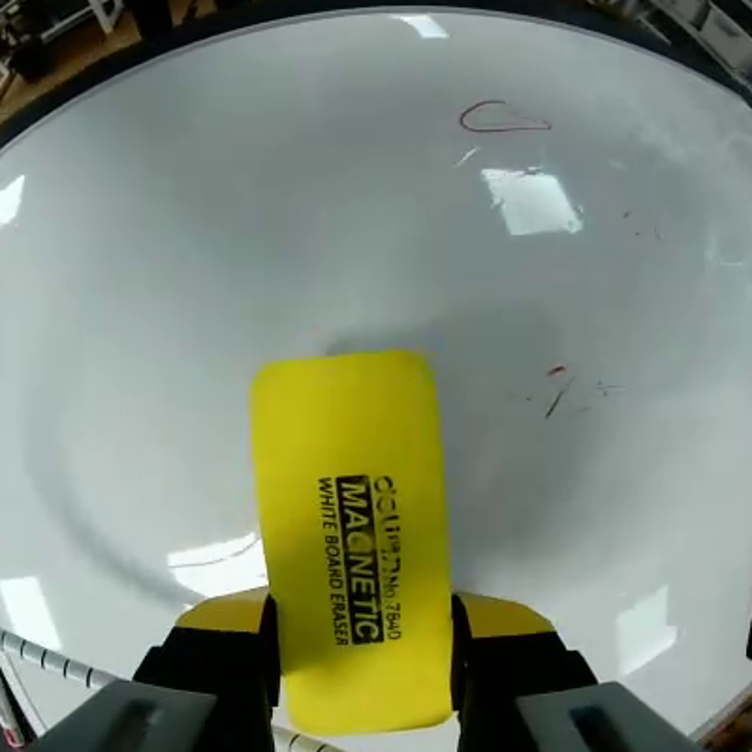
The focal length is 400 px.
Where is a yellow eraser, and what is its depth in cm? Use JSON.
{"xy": [344, 425], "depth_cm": 9.7}
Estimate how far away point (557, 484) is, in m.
0.148
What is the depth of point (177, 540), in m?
0.144
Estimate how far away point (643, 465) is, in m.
0.149
